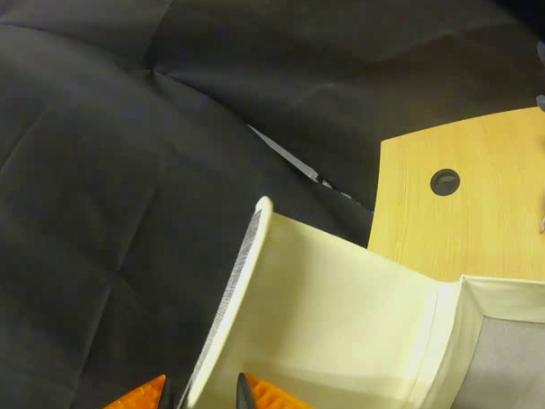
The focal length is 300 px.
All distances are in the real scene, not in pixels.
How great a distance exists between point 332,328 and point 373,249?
14.68 inches

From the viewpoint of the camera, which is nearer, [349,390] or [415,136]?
[349,390]

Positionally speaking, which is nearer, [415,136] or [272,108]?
[415,136]

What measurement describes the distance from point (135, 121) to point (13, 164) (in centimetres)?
33.1

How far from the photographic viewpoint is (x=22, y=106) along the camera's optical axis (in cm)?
52.0

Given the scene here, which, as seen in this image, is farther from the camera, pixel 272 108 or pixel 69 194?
pixel 272 108

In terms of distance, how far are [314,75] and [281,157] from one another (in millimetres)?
349

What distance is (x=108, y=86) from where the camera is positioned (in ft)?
2.13

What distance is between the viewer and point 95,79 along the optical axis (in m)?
0.63

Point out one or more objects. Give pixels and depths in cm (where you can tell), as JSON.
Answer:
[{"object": "raised cream lid", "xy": [329, 321], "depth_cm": 16.2}, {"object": "storage box", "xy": [510, 376]}]

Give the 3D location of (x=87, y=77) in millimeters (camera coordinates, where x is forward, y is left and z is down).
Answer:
(621, 452, -429)

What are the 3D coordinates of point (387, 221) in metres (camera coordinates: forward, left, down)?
(0.517, -0.212, 0.026)

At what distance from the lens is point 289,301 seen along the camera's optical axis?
156 millimetres

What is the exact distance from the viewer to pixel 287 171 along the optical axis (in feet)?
2.96

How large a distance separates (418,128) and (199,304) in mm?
724

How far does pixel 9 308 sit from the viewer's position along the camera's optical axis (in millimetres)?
400

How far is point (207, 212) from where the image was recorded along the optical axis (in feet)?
2.42

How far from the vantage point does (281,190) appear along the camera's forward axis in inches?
34.25
